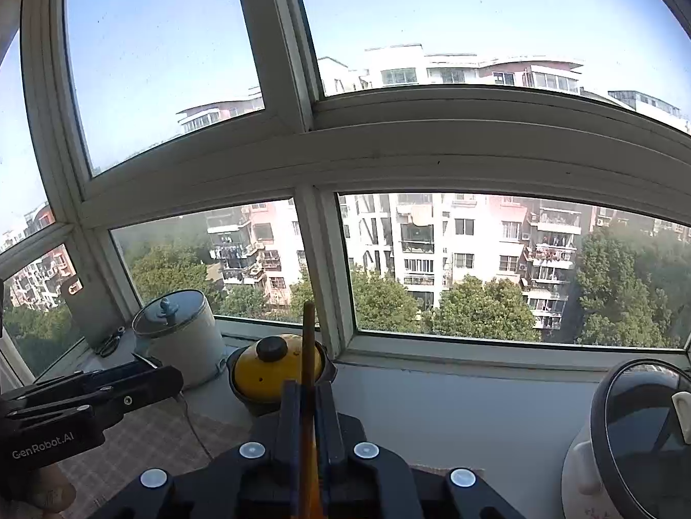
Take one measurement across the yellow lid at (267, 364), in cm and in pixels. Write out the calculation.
Actual size ≈ 10.0 cm
Edge pixels: (267, 337), (267, 401)
Apparent size = 401 − 337 = 64 px
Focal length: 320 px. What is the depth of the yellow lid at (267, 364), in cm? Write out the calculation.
Depth = focal length × actual size / apparent size = 320 × 10.0 / 64 = 50.0 cm
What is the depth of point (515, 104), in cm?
28.5
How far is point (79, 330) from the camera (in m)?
0.813
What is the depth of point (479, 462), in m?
0.354
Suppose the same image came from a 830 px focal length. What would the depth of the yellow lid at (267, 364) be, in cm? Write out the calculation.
Depth = focal length × actual size / apparent size = 830 × 10.0 / 64 = 129.7 cm
